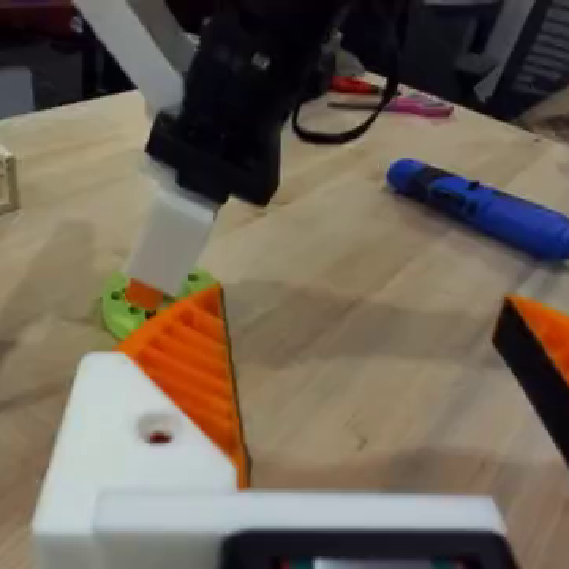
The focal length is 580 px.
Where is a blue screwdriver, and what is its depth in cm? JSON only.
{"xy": [531, 228], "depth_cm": 55.6}
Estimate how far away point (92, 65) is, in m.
2.81
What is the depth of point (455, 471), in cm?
35.3
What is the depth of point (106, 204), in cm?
53.9
